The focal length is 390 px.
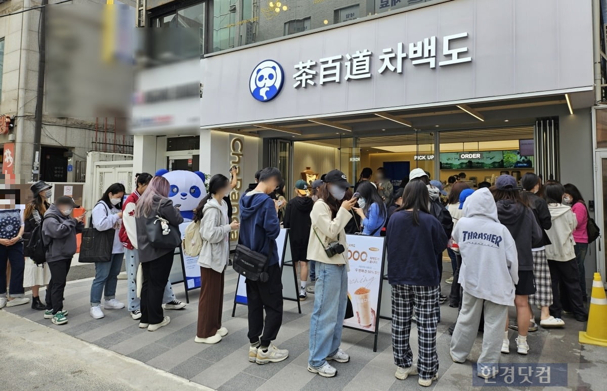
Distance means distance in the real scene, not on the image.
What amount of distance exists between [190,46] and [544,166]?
8.81m

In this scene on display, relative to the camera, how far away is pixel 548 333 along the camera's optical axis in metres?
4.77

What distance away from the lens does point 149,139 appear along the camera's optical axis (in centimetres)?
1205

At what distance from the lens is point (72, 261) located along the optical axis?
9.41 m

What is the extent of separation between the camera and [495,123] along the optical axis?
26.7ft

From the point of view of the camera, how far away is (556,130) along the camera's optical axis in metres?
7.23

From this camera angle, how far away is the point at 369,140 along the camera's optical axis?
976 centimetres

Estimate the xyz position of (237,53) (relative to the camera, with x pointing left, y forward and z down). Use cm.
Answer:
(160, 958, -347)

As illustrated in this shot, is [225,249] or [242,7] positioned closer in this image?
[225,249]

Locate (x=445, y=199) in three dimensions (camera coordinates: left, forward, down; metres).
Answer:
(-3.14, 8.62, 0.09)

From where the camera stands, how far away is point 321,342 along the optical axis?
3604 millimetres

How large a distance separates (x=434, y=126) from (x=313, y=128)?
298 centimetres

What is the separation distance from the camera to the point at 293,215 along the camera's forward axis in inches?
233

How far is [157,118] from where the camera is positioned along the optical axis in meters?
9.17

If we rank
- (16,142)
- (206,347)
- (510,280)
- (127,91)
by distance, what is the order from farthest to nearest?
(16,142), (127,91), (206,347), (510,280)

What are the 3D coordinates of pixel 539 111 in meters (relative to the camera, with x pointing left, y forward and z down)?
(-4.39, 7.27, -1.56)

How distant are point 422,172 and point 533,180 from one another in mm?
1364

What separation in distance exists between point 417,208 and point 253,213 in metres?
1.53

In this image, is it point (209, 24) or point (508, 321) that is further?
point (209, 24)

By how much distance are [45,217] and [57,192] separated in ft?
32.8

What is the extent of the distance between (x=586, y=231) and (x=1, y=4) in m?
23.5

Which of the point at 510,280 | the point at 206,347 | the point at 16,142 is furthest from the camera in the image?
the point at 16,142

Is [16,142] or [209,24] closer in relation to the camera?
[209,24]
